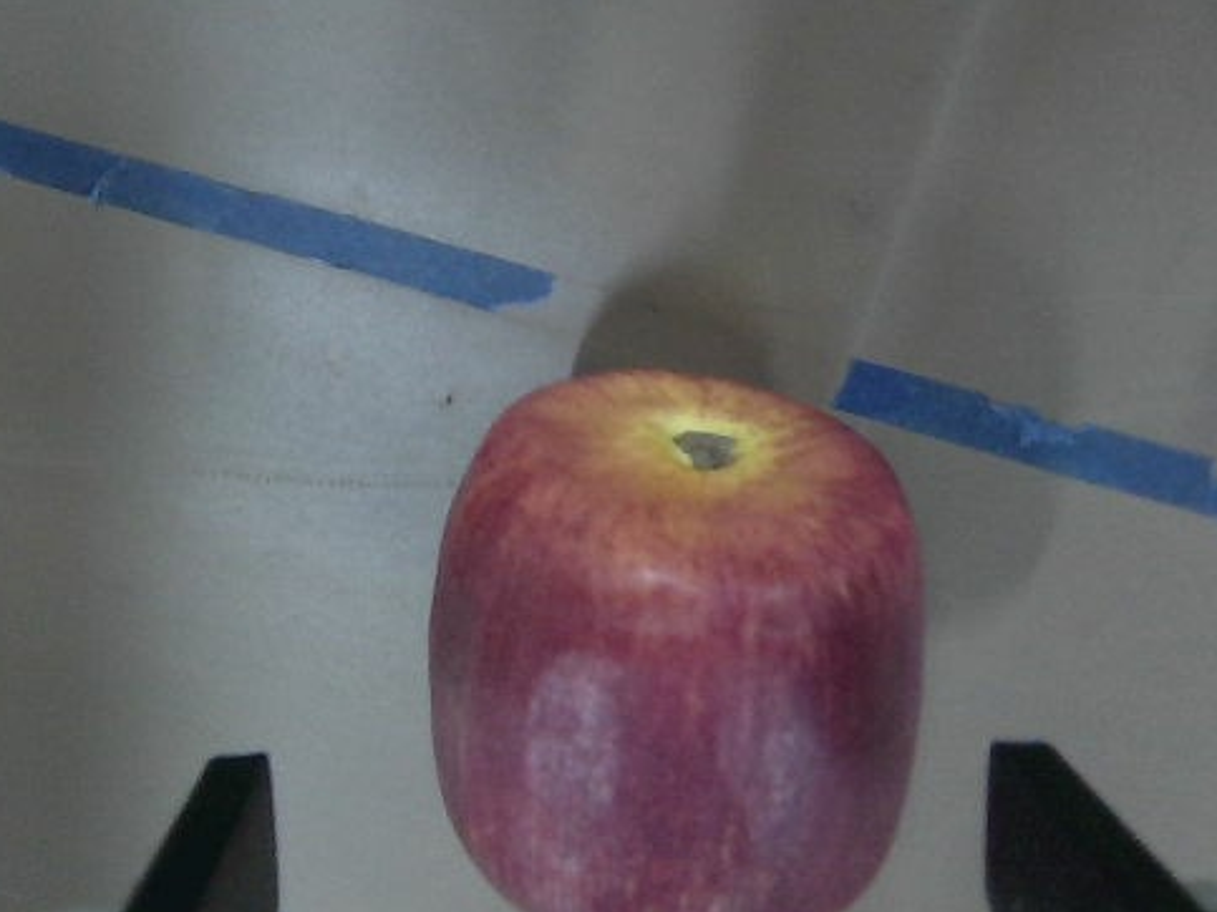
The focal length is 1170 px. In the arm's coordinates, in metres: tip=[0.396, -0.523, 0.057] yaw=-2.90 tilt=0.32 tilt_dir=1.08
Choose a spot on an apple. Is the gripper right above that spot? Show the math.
Apple: at (679, 658)
Spot straight below the gripper: (623, 774)
Gap right in the image: about 0.008 m
Gap up in the image: about 0.026 m
Image right, in the arm's axes = (cos(yaw), sin(yaw)) = (cos(-2.90), sin(-2.90)) = (-0.971, -0.239)
Image up, in the arm's axes = (-sin(yaw), cos(yaw)) = (0.239, -0.971)
Move = gap right * image right + gap up * image up = 0.008 * (-0.971, -0.239) + 0.026 * (0.239, -0.971) = (-0.002, -0.027) m
New position = tip + move = (0.396, -0.523) + (-0.002, -0.027) = (0.394, -0.550) m
Distance to move = sqrt((-0.002)^2 + (-0.027)^2) = 0.027 m
Lined up (within 0.02 m)? 0.027 >= 0.02, so no
